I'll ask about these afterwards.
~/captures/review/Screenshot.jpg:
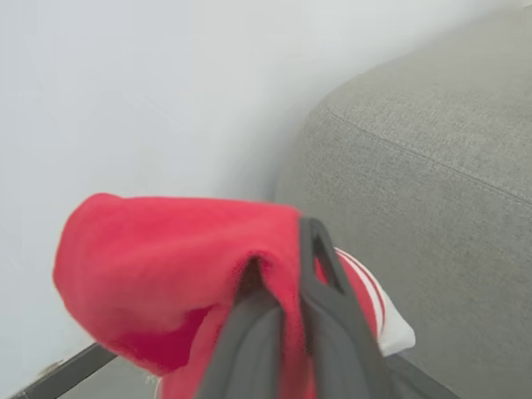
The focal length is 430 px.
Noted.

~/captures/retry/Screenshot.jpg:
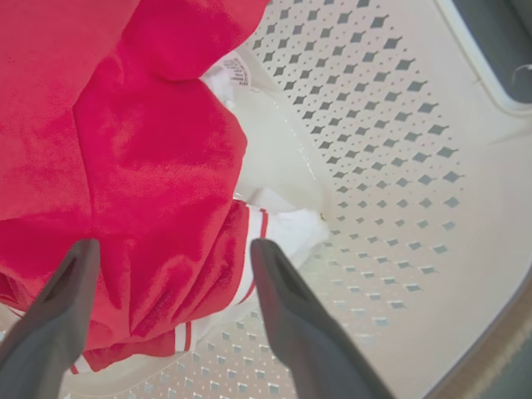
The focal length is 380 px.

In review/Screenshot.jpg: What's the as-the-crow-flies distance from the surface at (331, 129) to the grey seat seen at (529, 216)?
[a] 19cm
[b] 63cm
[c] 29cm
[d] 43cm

a

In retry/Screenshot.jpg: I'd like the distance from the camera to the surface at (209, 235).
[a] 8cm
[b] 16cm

b

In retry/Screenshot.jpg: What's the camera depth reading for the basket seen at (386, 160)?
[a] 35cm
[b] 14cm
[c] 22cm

c

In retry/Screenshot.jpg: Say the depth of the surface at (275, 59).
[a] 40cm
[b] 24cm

b

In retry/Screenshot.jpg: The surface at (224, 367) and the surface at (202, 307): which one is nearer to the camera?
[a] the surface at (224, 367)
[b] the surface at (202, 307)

b

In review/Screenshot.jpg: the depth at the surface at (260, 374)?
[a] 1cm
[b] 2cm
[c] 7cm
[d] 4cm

c

